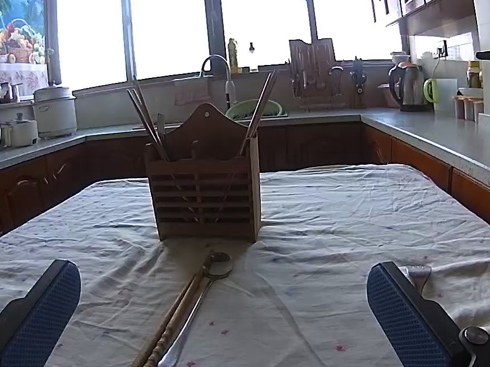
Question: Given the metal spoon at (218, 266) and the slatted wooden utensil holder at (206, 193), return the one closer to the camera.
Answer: Going with the metal spoon.

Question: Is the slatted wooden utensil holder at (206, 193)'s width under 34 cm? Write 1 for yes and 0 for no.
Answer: 1

